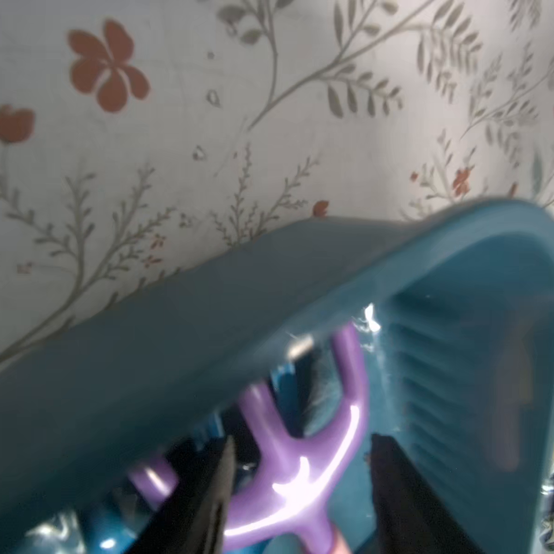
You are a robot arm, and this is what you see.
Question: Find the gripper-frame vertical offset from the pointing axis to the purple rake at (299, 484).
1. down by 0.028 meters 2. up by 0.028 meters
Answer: 1

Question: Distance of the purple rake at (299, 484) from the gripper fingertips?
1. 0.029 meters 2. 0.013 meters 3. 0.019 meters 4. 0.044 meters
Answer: 1

